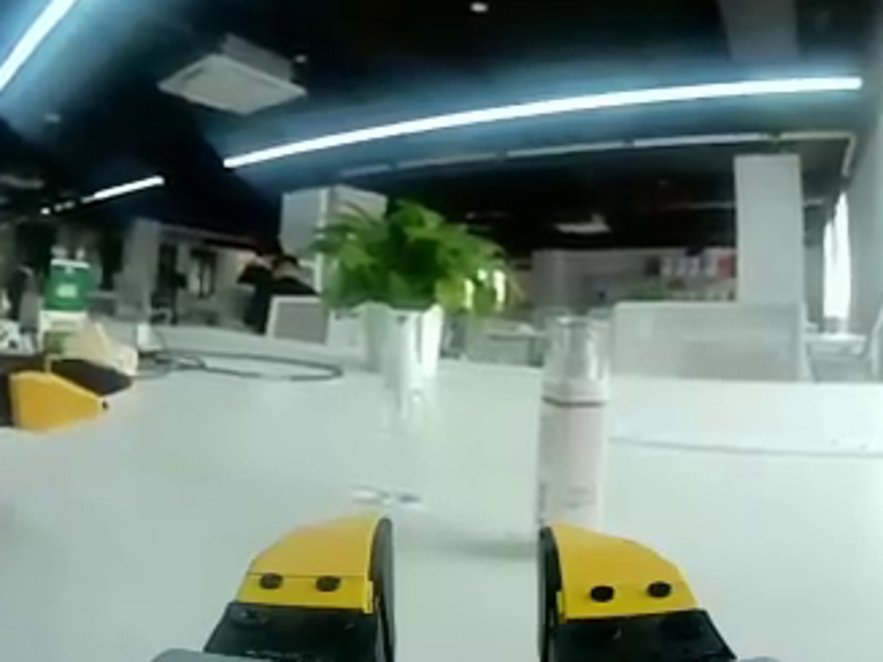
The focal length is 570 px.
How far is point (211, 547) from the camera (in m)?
0.23
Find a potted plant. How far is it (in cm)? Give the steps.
Pixel: (403, 263)
Edge pixels: (341, 216), (445, 315)
Size in pixels = sqrt((445 - 341)^2 + (315 - 216)^2) = 144 px
Actual size ≈ 25.7 cm
Distance from the camera = focal length * actual size / size in pixels = 570 * 25.7 / 144 = 101.7 cm
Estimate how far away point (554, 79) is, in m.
4.11
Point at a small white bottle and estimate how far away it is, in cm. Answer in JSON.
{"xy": [579, 371], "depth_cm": 27.2}
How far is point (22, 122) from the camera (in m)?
4.14
